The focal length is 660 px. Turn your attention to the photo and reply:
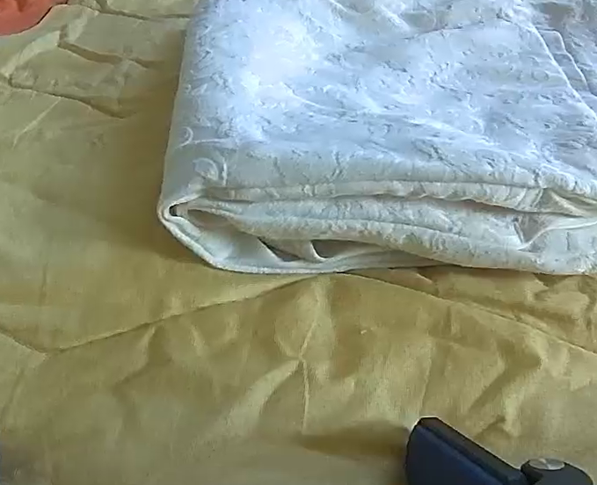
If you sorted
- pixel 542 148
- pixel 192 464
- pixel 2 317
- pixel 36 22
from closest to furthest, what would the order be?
pixel 192 464
pixel 2 317
pixel 542 148
pixel 36 22

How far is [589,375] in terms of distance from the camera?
0.173m

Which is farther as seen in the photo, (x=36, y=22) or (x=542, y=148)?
(x=36, y=22)

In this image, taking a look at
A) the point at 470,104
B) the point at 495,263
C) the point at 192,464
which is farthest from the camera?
the point at 470,104

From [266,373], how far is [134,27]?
290 millimetres

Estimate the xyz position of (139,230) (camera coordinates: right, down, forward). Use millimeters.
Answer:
(-52, -4, 213)

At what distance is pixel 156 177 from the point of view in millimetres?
240

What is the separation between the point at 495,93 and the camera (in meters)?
0.278

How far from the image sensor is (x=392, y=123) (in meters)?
0.213

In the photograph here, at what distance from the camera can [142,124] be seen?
27.6 cm

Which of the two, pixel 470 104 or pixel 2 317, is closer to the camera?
pixel 2 317

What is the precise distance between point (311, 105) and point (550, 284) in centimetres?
10.5

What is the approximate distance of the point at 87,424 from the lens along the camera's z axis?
0.148 m

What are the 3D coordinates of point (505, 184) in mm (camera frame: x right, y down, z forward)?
(61, -17, 186)

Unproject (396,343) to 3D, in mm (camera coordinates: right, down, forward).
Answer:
(27, 28, 179)

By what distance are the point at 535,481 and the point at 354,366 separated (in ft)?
0.248

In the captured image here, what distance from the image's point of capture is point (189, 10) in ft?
1.378

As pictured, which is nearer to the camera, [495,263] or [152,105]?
[495,263]

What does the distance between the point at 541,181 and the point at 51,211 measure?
0.531 feet

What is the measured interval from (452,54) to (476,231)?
14.4 cm

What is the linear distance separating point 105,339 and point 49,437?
0.116 feet

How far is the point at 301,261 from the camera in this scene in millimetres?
204

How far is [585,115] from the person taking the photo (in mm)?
253
